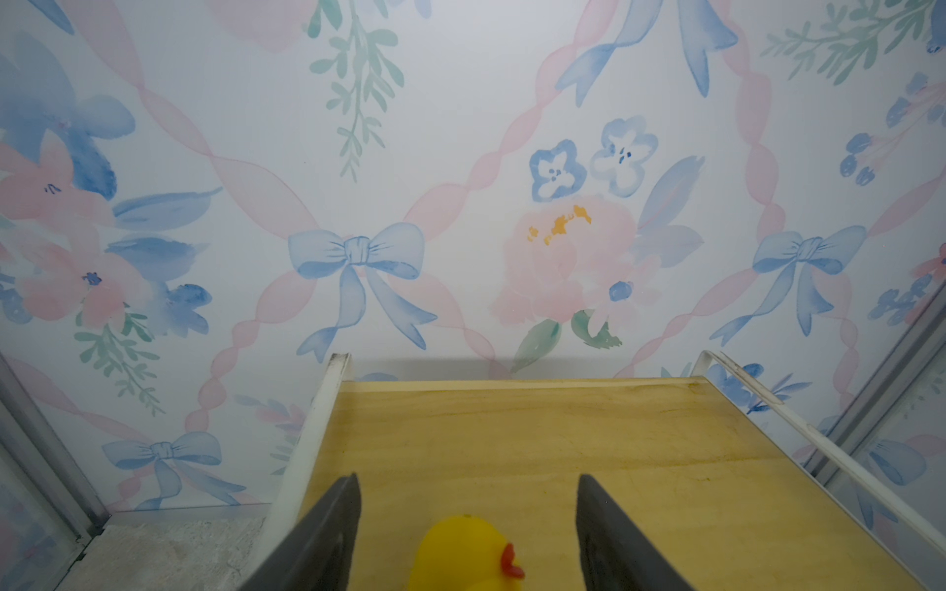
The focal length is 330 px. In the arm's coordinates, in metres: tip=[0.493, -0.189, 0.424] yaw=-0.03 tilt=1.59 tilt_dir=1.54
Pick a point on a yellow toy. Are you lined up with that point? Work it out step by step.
Yellow toy: pixel (465, 554)
Where the gripper would land if lowered straight down: (459, 551)
Gap right in the picture ≈ 0.002 m
Gap up in the picture ≈ 0.000 m
Picture right, in the arm's axes = (cos(yaw), sin(yaw)) = (cos(-0.03), sin(-0.03)) = (1.000, -0.030)
Picture up, in the arm's axes = (-sin(yaw), cos(yaw)) = (0.030, 1.000)
Move = gap right × picture right + gap up × picture up = 0.002 × (1.000, -0.030) + 0.000 × (0.030, 1.000) = (0.002, 0.000) m
Goal = tip + move = (0.493, -0.189) + (0.002, 0.000) = (0.495, -0.189) m
Length of the move = √(0.002² + 0.000²) = 0.002 m
Lined up (within 0.02 m)? 0.002 < 0.02, so yes
